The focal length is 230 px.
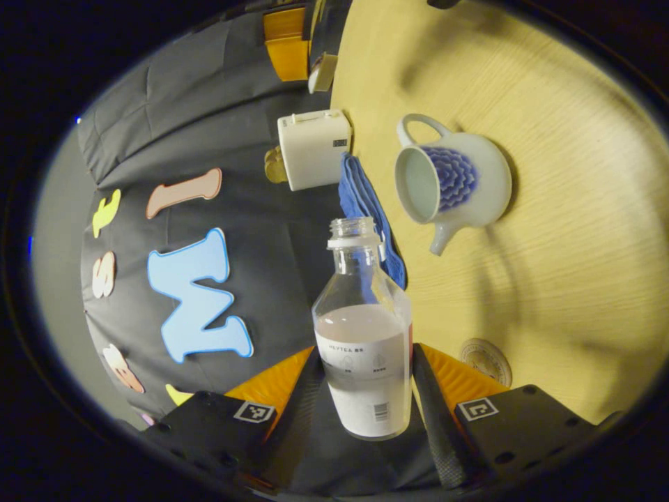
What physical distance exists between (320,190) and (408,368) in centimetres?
50.8

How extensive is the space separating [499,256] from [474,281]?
5.4cm

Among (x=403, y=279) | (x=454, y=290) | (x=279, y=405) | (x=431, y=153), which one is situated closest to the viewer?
(x=279, y=405)

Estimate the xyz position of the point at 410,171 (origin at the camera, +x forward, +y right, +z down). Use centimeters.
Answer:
(15.2, 5.6, -6.9)

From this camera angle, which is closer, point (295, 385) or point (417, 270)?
point (295, 385)

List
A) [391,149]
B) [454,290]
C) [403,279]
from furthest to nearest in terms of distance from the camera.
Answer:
[403,279], [391,149], [454,290]

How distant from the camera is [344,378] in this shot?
4.26 inches

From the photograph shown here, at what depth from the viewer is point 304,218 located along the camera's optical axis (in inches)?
21.25

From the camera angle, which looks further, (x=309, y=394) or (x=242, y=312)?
(x=242, y=312)

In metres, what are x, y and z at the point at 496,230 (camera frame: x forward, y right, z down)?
(0.156, 0.140, -0.021)

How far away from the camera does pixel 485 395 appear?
6.0 centimetres

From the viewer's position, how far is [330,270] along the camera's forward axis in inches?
21.66

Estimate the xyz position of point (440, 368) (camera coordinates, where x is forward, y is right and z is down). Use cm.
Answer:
(9.5, 5.5, 7.3)

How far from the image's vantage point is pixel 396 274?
39.6 cm

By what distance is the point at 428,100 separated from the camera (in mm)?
170

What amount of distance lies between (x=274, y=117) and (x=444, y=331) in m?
0.706

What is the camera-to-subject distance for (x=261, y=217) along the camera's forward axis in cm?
52.2

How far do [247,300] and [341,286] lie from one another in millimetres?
468

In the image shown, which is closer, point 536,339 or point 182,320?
point 536,339

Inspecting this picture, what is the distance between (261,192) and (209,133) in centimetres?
30.1

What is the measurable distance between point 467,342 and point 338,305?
8.67 inches

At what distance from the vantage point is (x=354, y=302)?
0.113 m

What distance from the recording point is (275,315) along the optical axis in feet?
1.699
